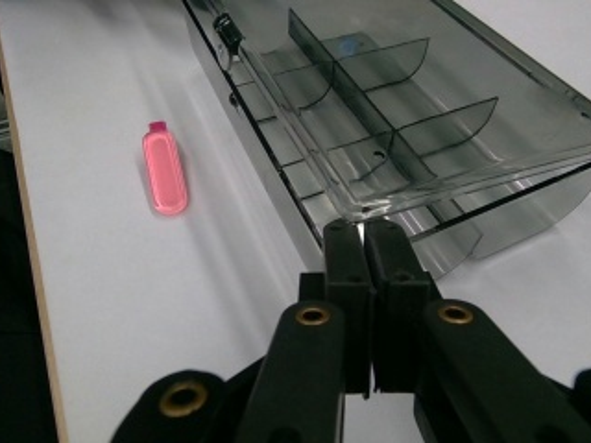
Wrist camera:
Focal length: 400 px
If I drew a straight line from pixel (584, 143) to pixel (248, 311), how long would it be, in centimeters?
14.9 centimeters
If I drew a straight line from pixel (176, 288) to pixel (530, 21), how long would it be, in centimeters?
31.0 centimeters
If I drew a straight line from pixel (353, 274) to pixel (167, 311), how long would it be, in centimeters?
10.2 centimeters
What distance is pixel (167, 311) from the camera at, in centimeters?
15.6 centimeters
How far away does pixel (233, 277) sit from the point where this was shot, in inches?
6.5 inches
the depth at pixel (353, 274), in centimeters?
7.7 centimeters
